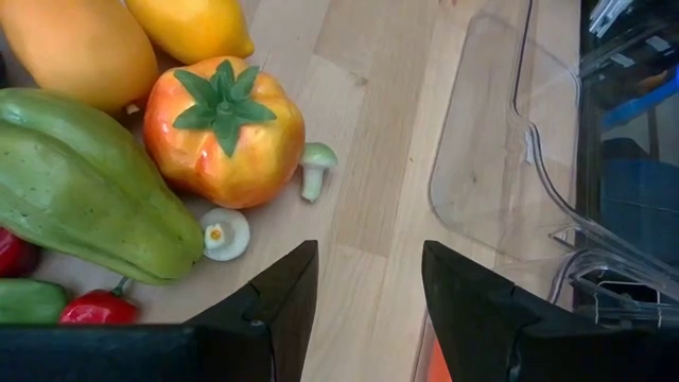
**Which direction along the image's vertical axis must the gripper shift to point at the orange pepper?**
Up

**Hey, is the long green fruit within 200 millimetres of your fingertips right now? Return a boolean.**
True

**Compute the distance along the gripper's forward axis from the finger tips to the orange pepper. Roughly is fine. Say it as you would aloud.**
Sixty-two millimetres

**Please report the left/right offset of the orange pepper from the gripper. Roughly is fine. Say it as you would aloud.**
Left: sixty-six millimetres

